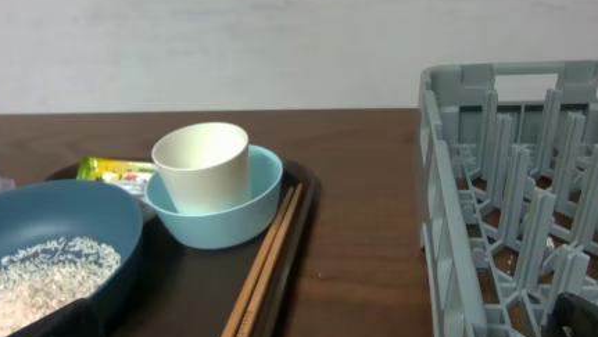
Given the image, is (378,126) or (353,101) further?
(353,101)

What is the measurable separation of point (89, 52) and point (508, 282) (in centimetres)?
62.8

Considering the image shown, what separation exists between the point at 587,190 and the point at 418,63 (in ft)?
1.009

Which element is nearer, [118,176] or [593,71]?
[593,71]

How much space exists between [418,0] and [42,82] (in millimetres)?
570

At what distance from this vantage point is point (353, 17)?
56.5 centimetres

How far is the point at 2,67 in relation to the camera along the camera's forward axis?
708 mm

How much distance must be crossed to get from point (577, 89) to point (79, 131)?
24.65 inches

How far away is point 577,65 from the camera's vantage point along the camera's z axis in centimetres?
41.4

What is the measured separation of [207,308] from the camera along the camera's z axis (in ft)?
1.069

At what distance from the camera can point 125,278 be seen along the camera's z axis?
31.3 centimetres

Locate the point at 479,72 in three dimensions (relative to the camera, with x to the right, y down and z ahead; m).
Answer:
(0.177, -0.094, 0.434)

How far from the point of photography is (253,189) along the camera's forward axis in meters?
0.406

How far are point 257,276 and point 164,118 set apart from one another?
386mm

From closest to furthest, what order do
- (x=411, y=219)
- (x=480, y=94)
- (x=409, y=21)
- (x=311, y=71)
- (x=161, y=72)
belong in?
(x=411, y=219)
(x=480, y=94)
(x=409, y=21)
(x=311, y=71)
(x=161, y=72)

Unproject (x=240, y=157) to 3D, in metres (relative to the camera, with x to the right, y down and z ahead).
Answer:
(-0.044, -0.008, 0.346)

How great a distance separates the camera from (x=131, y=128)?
639mm

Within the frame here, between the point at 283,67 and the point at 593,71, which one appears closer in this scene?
the point at 593,71

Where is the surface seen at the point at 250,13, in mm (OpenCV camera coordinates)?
(-63, -202, 589)

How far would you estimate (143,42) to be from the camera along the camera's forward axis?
0.640 metres

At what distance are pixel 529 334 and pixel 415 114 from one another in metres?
0.366

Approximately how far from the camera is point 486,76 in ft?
1.425

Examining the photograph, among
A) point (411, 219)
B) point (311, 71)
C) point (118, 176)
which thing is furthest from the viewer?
point (311, 71)
